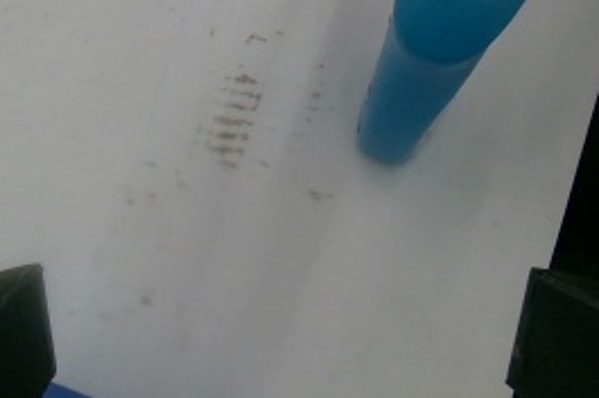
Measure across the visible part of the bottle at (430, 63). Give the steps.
Physical span ≈ 4.3 cm
Opposite edges: (387, 31), (459, 85)
Apparent span = √((459 − 387)² + (85 − 31)²) = 90 px
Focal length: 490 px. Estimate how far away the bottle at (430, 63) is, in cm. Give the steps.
Depth = focal length × physical span / apparent span = 490 × 4.3 / 90 = 23.4 cm
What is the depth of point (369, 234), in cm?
34.3
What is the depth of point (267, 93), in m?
0.36
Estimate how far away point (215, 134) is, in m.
0.37
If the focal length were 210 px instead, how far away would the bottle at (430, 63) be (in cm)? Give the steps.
Depth = focal length × physical span / apparent span = 210 × 4.3 / 90 = 10.0 cm
